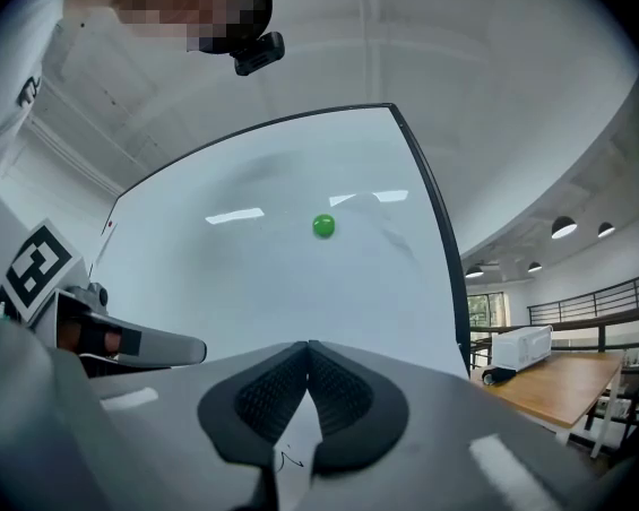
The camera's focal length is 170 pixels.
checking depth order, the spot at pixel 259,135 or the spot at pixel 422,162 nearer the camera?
spot at pixel 422,162
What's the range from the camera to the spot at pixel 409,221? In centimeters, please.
21.1
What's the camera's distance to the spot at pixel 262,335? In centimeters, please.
19.5
